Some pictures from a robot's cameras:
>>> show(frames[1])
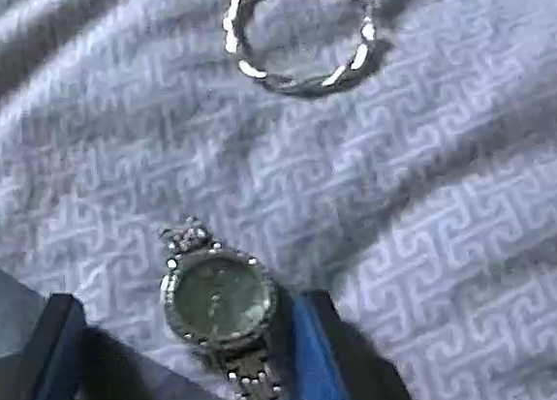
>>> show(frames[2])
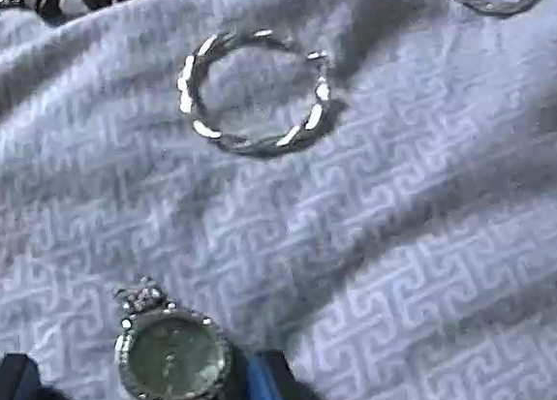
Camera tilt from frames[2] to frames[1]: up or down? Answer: down
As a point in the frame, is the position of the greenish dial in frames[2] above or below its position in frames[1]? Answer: below
